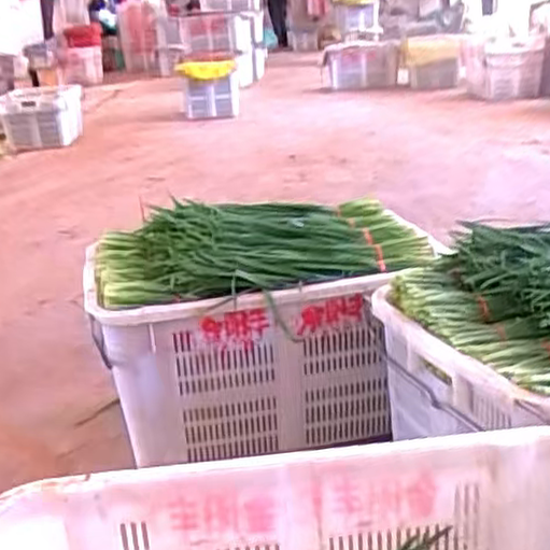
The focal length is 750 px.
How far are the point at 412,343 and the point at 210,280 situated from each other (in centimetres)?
38.2

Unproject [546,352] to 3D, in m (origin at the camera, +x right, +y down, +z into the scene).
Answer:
(0.380, 0.109, 1.058)

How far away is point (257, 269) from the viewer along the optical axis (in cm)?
136.2

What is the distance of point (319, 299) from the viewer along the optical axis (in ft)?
4.499

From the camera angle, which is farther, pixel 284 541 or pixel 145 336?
pixel 145 336

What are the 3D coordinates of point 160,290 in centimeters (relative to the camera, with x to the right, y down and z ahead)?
(-20.2, 2.7, 133.5)

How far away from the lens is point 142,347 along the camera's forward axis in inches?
52.49

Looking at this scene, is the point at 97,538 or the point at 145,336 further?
the point at 145,336

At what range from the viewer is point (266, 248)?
4.666 ft

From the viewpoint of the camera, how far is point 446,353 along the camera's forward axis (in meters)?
1.103

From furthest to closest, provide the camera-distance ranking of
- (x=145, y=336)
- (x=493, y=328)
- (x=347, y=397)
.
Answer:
(x=347, y=397), (x=145, y=336), (x=493, y=328)

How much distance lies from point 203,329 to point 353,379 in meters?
0.331

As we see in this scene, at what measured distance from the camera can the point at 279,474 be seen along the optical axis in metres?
0.821

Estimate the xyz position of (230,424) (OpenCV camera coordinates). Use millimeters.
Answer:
(-86, 294, 1462)

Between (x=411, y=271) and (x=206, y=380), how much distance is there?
0.429m

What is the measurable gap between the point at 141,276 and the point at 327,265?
35.0 cm

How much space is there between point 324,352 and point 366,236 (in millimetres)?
323

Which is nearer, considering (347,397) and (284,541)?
(284,541)

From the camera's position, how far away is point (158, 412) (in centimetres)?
143.8

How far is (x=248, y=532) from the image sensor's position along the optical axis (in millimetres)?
842

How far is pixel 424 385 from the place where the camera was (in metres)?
1.197

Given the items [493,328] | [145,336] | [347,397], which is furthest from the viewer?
[347,397]

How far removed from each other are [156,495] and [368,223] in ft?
3.247
